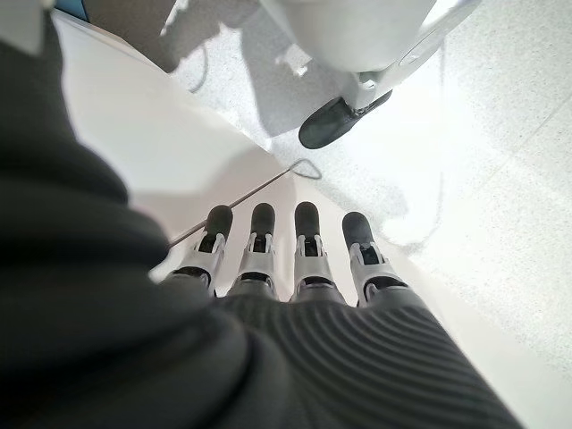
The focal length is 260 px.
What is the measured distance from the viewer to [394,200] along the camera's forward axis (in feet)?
1.652

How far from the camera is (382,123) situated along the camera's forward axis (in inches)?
18.91

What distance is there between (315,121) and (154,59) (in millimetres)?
348

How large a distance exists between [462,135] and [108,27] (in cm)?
70.4

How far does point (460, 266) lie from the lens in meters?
0.503

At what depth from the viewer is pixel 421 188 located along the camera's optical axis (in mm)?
490

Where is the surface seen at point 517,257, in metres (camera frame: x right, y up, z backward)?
(0.458, -0.072, -0.478)

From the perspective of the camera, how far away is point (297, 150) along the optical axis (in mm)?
515

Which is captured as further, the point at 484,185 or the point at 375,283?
the point at 484,185

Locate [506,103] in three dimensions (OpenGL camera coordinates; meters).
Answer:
(0.398, 0.189, -0.432)

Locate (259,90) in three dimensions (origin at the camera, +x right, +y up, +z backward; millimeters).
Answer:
(-8, 239, -498)

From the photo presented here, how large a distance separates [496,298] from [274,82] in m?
0.580

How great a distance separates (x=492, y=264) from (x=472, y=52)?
1.214 ft

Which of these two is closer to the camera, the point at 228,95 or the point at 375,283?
the point at 375,283

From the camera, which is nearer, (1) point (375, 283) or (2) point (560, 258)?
(1) point (375, 283)

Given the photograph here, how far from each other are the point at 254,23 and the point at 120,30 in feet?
0.907

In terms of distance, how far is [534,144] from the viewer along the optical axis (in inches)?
17.10

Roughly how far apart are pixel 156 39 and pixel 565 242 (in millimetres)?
836

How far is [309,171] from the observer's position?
52.3cm

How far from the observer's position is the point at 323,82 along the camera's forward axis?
0.477m

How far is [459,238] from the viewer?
19.42 inches
